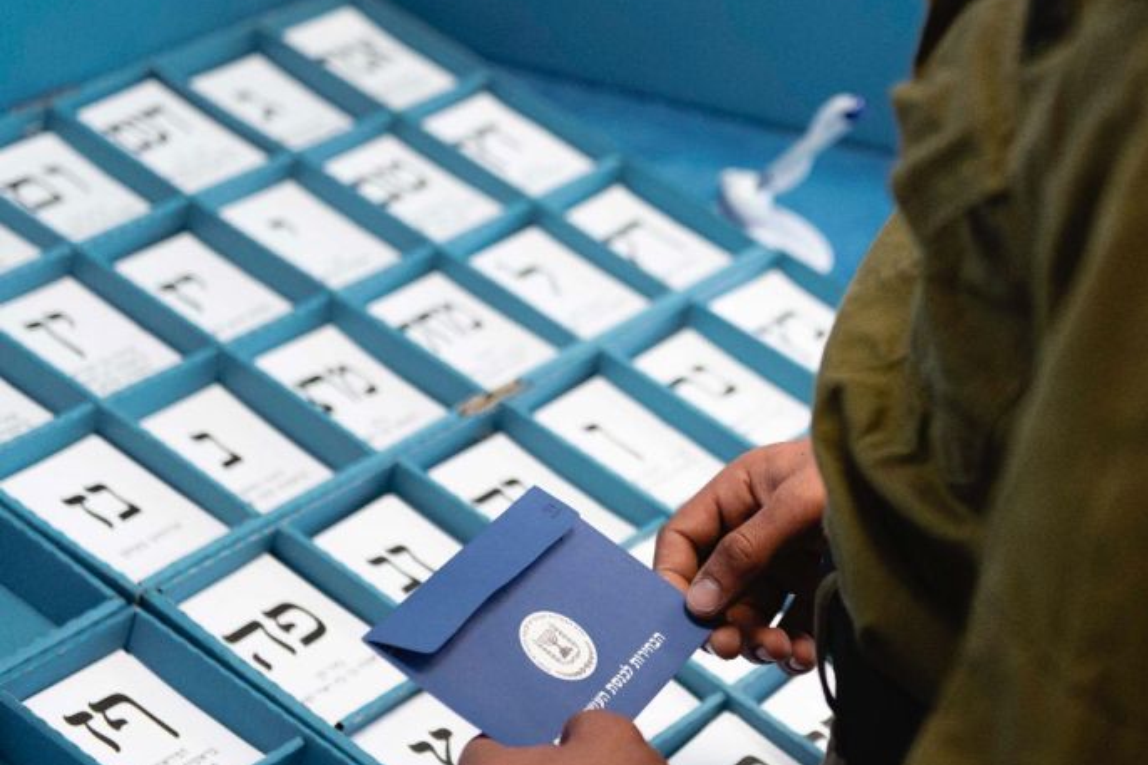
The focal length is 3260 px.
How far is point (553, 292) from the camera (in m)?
1.758
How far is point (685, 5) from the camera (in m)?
1.969
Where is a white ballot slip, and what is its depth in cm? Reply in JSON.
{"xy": [293, 638], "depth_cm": 148.0}
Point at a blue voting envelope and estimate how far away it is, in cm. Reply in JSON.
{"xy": [539, 626], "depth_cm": 125.2}
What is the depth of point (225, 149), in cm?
177.8
